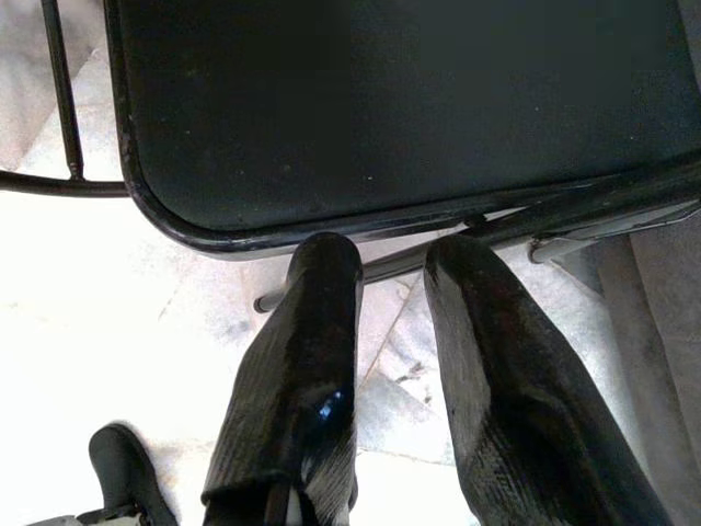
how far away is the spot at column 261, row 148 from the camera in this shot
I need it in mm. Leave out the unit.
278
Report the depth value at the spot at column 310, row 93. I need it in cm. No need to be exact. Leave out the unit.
29
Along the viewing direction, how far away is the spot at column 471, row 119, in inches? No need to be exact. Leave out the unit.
12
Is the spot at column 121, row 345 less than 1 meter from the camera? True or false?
True
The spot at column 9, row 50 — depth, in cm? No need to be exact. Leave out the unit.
71
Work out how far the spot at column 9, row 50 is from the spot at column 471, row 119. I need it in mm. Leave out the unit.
802
